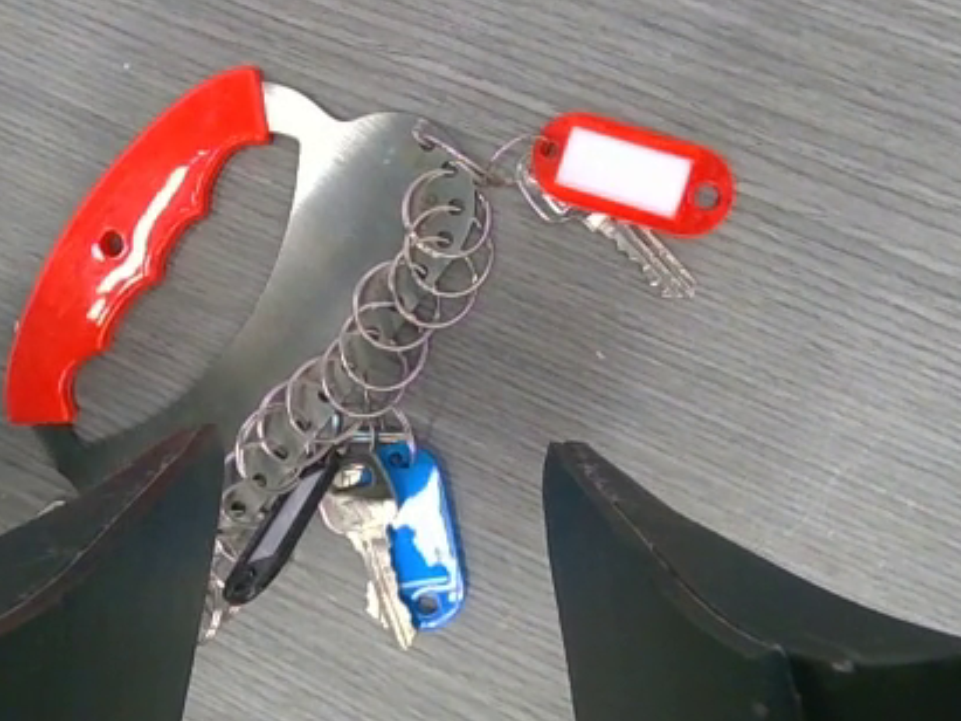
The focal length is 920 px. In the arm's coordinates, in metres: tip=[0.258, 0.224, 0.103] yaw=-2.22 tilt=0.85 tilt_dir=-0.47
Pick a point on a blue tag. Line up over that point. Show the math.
Blue tag: pixel (415, 534)
Spot straight below the gripper: (452, 405)
Error right in the picture ~ -0.010 m
Error up in the picture ~ -0.034 m
Picture right, in the arm's axes = (cos(yaw), sin(yaw)) = (cos(-2.22), sin(-2.22)) = (-0.605, -0.797)
Picture up, in the arm's axes = (-sin(yaw), cos(yaw)) = (0.797, -0.605)
Move = error right * picture right + error up * picture up = -0.010 * (-0.605, -0.797) + (-0.034) * (0.797, -0.605) = (-0.021, 0.029) m
Target = tip + move = (0.258, 0.224) + (-0.021, 0.029) = (0.237, 0.253) m
Distance to move = sqrt((-0.021)**2 + 0.029**2) = 0.036 m
Lined up already (within 0.02 m)? 0.036 >= 0.02, so no
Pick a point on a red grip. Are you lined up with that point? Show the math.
Red grip: pixel (122, 272)
Spot straight below the gripper: (452, 405)
Error right in the picture ~ -0.086 m
Error up in the picture ~ 0.034 m
Picture right, in the arm's axes = (cos(yaw), sin(yaw)) = (cos(-2.22), sin(-2.22)) = (-0.605, -0.797)
Picture up, in the arm's axes = (-sin(yaw), cos(yaw)) = (0.797, -0.605)
Move = error right * picture right + error up * picture up = -0.086 * (-0.605, -0.797) + 0.034 * (0.797, -0.605) = (0.079, 0.048) m
Target = tip + move = (0.258, 0.224) + (0.079, 0.048) = (0.337, 0.272) m
Distance to move = sqrt(0.079**2 + 0.048**2) = 0.092 m
Lined up (within 0.02 m)? 0.092 >= 0.02, so no
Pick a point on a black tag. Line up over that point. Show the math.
Black tag: pixel (277, 527)
Spot straight below the gripper: (452, 405)
Error right in the picture ~ -0.044 m
Error up in the picture ~ -0.032 m
Picture right, in the arm's axes = (cos(yaw), sin(yaw)) = (cos(-2.22), sin(-2.22)) = (-0.605, -0.797)
Picture up, in the arm's axes = (-sin(yaw), cos(yaw)) = (0.797, -0.605)
Move = error right * picture right + error up * picture up = -0.044 * (-0.605, -0.797) + (-0.032) * (0.797, -0.605) = (0.001, 0.054) m
Target = tip + move = (0.258, 0.224) + (0.001, 0.054) = (0.259, 0.278) m
Distance to move = sqrt(0.001**2 + 0.054**2) = 0.054 m
Lined up already (within 0.02 m)? 0.054 >= 0.02, so no
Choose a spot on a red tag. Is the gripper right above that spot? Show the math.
Red tag: pixel (637, 176)
Spot straight below the gripper: (452, 405)
Error right in the picture ~ 0.044 m
Error up in the picture ~ 0.056 m
Picture right, in the arm's axes = (cos(yaw), sin(yaw)) = (cos(-2.22), sin(-2.22)) = (-0.605, -0.797)
Picture up, in the arm's axes = (-sin(yaw), cos(yaw)) = (0.797, -0.605)
Move = error right * picture right + error up * picture up = 0.044 * (-0.605, -0.797) + 0.056 * (0.797, -0.605) = (0.018, -0.069) m
Target = tip + move = (0.258, 0.224) + (0.018, -0.069) = (0.276, 0.155) m
Distance to move = sqrt(0.018**2 + (-0.069)**2) = 0.071 m
Lined up (within 0.02 m)? 0.071 >= 0.02, so no
